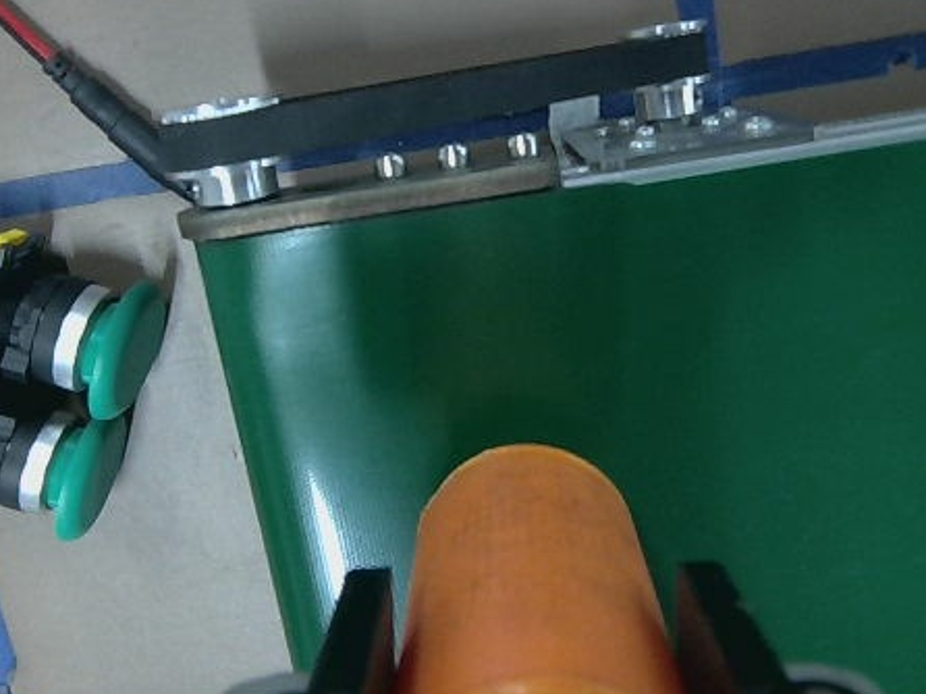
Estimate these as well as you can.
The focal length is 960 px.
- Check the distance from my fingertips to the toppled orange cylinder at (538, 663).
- About 39 mm.
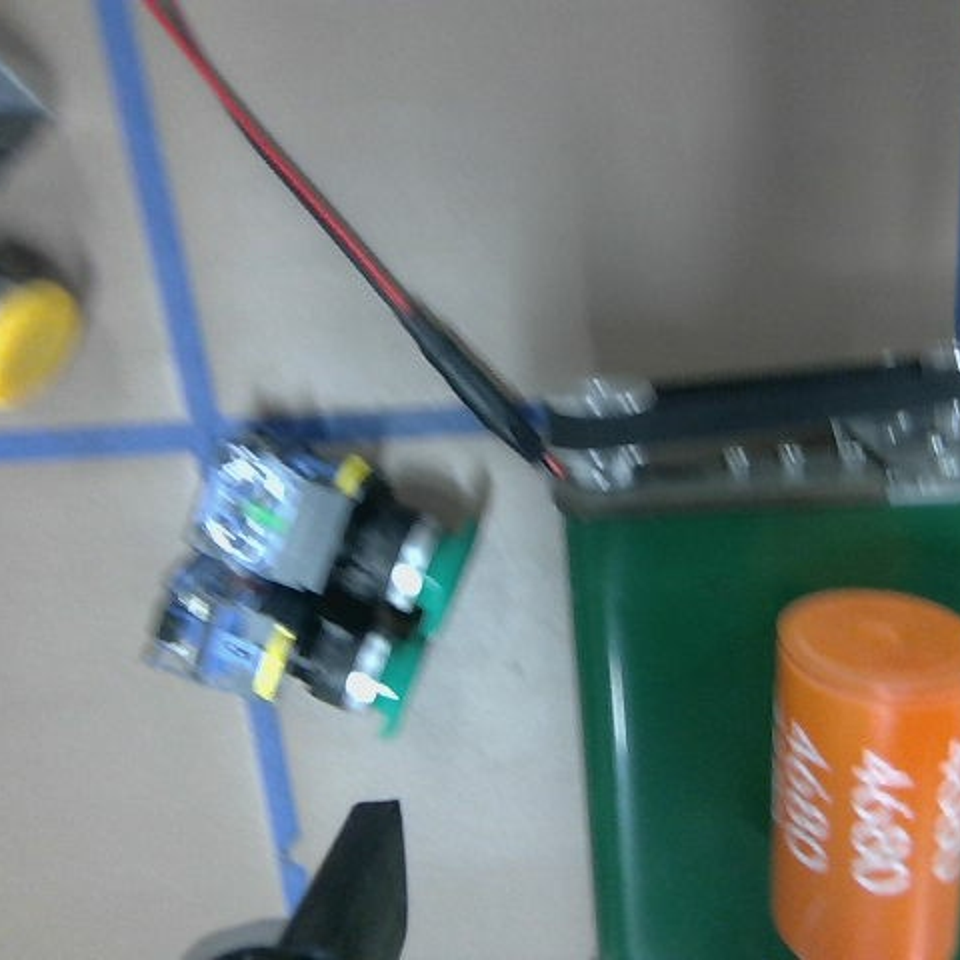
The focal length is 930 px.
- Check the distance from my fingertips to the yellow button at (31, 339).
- About 238 mm.
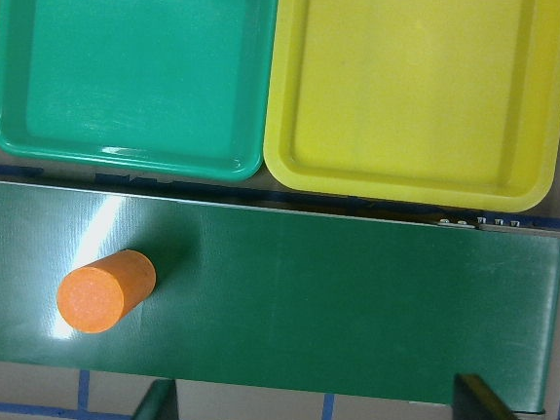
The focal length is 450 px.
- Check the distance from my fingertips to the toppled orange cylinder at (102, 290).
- About 184 mm.
